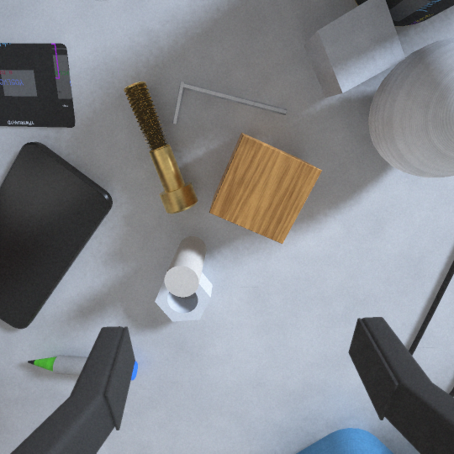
To be aimed dead at the hex key, I should move in my camera view up.
The cube at x=263, y=188 is located 94 mm from the end effector's fingertips.
Measured at the fingertips, my distance to the phone is 207 mm.
The TCP must translate sideways to align with the cylinder at x=186, y=267, by 27 mm left.
Measured sideways from the fingers, the position of the ball is 100 mm right.
From the fingertips, the distance to the nut comes to 144 mm.
Relative to the jaws, the side-to-side position of the bolt is 44 mm left.
